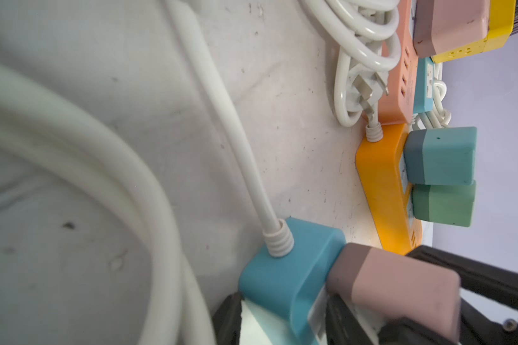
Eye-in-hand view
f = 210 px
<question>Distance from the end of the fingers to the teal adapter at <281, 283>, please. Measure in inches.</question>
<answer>0.6</answer>
